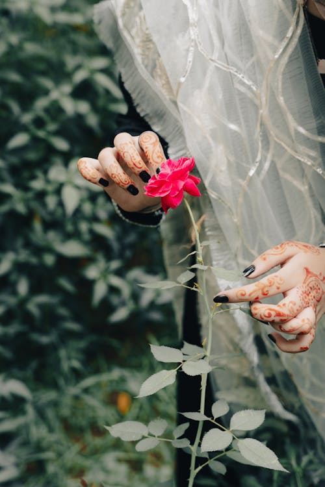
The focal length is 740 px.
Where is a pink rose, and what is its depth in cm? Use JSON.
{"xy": [173, 182], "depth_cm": 66.8}
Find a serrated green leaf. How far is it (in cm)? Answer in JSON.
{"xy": [259, 454], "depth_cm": 63.3}
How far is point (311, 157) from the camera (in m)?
0.79
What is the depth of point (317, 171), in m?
0.80
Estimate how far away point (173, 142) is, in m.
0.87
